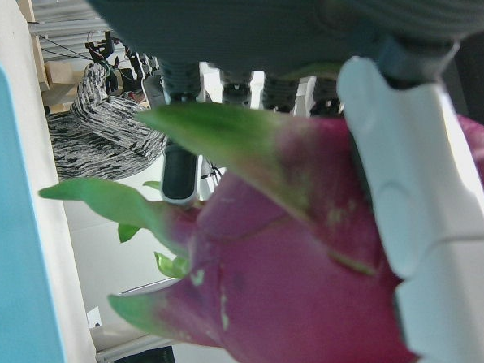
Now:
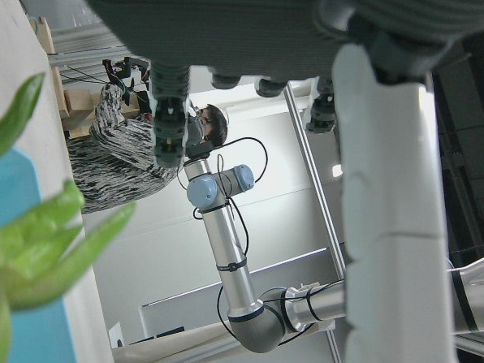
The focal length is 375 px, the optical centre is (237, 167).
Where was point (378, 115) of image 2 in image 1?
moved
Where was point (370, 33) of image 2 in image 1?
on the gripper
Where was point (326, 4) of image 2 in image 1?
on the gripper
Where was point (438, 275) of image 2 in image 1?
on the gripper
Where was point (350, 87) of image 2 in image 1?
on the gripper
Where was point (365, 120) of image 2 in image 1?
moved
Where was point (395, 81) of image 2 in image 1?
on the gripper
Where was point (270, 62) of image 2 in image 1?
on the gripper
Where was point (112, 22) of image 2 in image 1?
on the gripper
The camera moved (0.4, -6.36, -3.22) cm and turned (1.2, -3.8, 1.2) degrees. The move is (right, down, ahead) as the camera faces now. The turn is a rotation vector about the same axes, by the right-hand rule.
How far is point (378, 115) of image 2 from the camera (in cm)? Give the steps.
In image 1: it moved, so can't triangulate
Depth ≈ 7.2 cm
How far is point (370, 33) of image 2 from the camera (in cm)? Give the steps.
In image 1: it moves with the camera, so can't triangulate
Depth ≈ 7.0 cm
